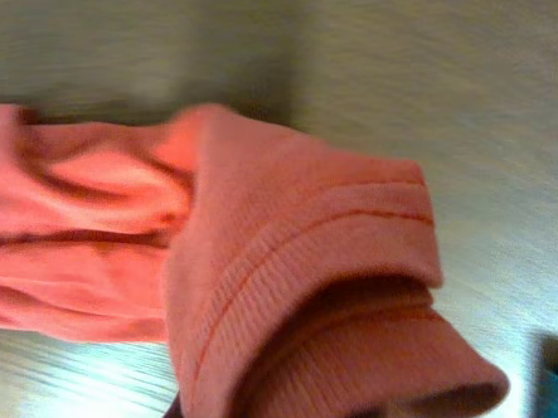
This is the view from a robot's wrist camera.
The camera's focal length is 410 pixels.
nearer item, pixel (553, 272) vs pixel (136, 259)	pixel (553, 272)
depth to pixel (49, 44)	8.9 in
pixel (451, 126) observed depth	6.7 in
